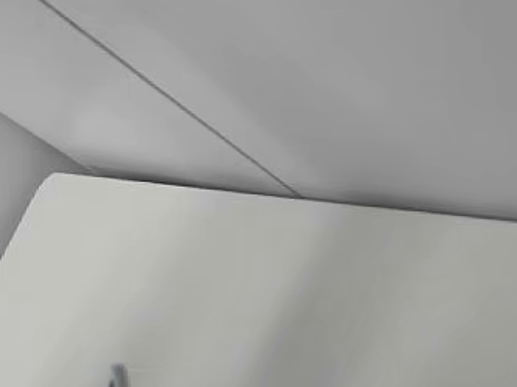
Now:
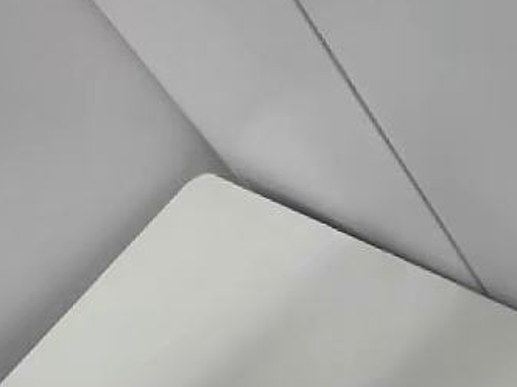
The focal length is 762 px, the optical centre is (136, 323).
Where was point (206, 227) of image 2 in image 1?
[59, 227]
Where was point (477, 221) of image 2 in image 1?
[238, 111]
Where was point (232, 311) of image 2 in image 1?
[87, 303]
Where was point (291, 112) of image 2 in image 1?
[49, 63]
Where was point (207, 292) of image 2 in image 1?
[65, 292]
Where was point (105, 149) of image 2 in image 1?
out of view
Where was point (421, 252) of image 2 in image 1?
[237, 177]
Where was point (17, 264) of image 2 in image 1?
out of view
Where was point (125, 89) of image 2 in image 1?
out of view
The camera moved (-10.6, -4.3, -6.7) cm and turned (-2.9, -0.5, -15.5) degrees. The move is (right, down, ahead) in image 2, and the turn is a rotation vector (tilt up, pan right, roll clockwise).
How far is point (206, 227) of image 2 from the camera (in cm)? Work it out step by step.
In image 1: (59, 227)
Lens distortion: small
With the camera's turn undone = (59, 227) rotated by (2.9, 0.5, 15.5) degrees = (99, 172)
Parallax in x = 99 - 206 = -107 px
Pixels from centre = 99 - 136 = -37 px
Depth = (focal length * move right - pixels from centre * move ahead) / parallax = (762 * (-10.6) - (-37) * (-6.7)) / (-107) = (-8077.2 - 247.9) / (-107) = -8325.1 / (-107) = 77.8 cm
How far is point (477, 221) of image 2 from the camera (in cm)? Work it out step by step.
In image 1: (238, 111)
Lens distortion: small
With the camera's turn undone = (238, 111) rotated by (2.9, 0.5, 15.5) degrees = (305, 106)
Parallax in x = 305 - 477 = -172 px
Pixels from centre = 305 - 136 = 169 px
Depth = (focal length * move right - pixels from centre * move ahead) / parallax = (762 * (-10.6) - 169 * (-6.7)) / (-172) = (-8077.2 - (-1132.3)) / (-172) = -6944.9 / (-172) = 40.4 cm
